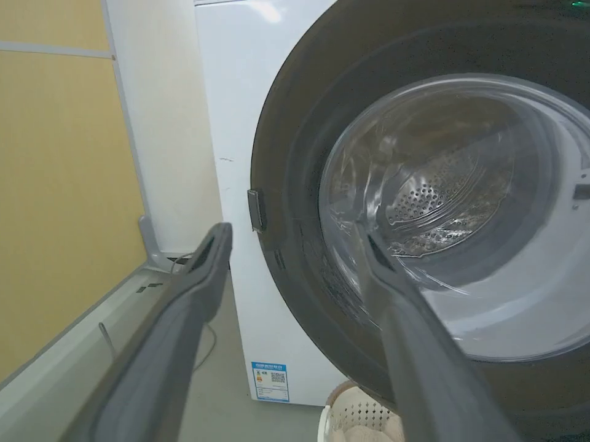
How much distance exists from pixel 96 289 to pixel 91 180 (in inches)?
13.05

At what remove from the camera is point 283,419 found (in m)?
0.626

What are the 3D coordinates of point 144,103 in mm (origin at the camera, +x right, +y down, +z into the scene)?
(-471, -365, 912)

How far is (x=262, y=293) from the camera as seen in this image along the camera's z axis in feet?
1.682

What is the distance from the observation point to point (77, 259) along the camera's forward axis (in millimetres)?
831

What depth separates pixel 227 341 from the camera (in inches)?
32.92

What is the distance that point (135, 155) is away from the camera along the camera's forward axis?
0.981 metres

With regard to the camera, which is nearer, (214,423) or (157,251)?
(214,423)

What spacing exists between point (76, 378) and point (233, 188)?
0.728 meters

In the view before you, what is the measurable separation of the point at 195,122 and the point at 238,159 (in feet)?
1.936

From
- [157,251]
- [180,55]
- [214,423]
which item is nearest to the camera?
[214,423]

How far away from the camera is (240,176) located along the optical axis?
1.406 feet

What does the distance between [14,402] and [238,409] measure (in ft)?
1.797

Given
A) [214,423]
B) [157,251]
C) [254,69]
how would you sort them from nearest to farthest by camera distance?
[254,69] → [214,423] → [157,251]

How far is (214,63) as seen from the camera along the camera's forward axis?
37.4cm

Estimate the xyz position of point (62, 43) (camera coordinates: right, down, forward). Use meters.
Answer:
(-0.571, -0.437, 0.698)

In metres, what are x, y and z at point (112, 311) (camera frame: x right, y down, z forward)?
(-0.598, 0.296, 0.973)

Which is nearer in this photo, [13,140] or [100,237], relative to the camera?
[13,140]

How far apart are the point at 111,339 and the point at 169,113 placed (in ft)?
2.298

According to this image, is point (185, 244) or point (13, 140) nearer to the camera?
point (13, 140)

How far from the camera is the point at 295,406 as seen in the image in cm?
64.5

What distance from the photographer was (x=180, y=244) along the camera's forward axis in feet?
3.702

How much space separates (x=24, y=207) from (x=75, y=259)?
204mm
